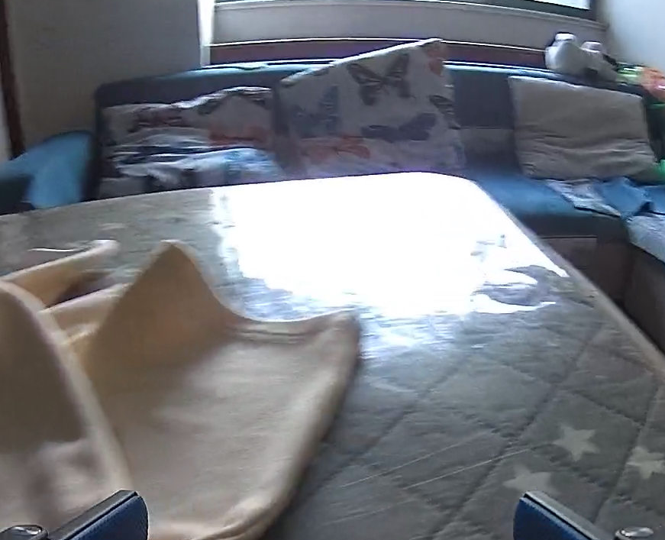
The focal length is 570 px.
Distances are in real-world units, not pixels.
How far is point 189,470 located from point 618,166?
2.07 meters

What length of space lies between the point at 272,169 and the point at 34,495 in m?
1.69

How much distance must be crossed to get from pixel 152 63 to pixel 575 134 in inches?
63.99

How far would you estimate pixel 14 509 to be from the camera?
182 mm

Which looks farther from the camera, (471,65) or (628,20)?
(628,20)

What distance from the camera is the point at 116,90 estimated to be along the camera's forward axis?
1.95 meters

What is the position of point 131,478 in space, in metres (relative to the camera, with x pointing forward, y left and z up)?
(0.223, 0.087, -0.088)

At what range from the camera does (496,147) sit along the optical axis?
2109 mm

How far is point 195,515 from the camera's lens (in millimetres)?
202

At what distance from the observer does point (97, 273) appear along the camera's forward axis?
42.7 cm

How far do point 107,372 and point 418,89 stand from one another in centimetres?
186.3

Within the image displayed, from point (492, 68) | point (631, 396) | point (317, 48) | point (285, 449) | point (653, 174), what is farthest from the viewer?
point (317, 48)

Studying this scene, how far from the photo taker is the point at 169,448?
24.2 centimetres

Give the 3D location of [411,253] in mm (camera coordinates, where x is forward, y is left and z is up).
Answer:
(446, -62, 14)

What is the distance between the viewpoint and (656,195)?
171.5 cm

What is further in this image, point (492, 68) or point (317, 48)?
point (317, 48)

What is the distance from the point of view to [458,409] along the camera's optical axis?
0.27 meters

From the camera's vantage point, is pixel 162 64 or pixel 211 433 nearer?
pixel 211 433

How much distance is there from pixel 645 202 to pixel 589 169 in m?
0.34

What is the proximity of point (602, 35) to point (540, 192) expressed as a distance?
5.491ft

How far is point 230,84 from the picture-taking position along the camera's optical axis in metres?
1.98

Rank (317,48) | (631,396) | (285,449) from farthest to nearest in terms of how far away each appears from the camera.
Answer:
(317,48)
(631,396)
(285,449)

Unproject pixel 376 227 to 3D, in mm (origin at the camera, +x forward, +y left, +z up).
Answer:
(500, -38, 38)
